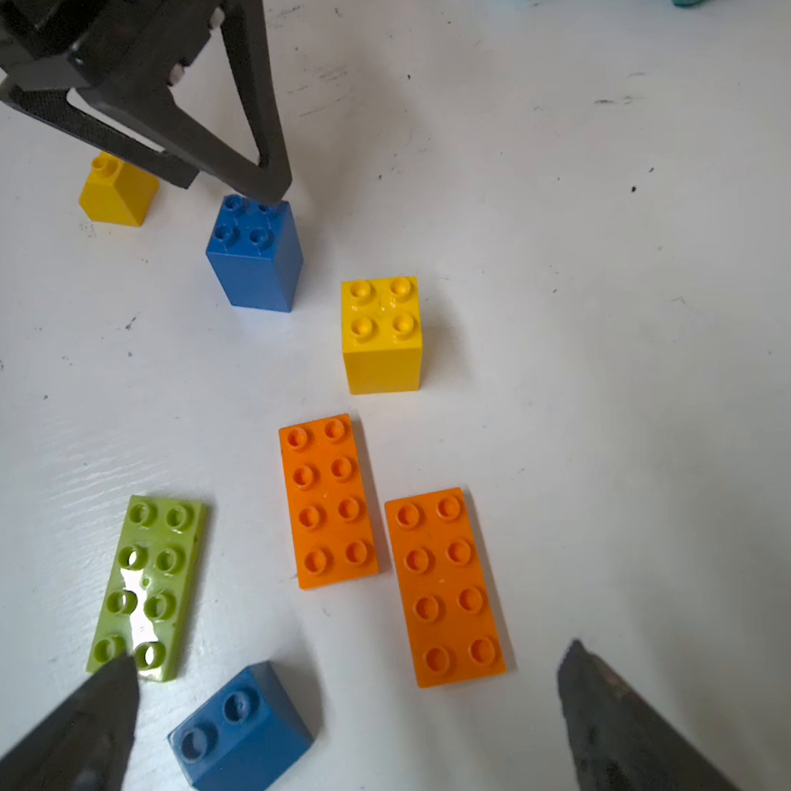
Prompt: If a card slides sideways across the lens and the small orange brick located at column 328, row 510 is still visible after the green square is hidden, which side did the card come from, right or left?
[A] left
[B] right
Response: A

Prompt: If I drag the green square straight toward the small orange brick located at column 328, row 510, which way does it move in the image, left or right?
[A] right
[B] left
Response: A

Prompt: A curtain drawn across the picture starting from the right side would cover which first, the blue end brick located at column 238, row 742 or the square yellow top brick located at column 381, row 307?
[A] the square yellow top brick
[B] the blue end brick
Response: A

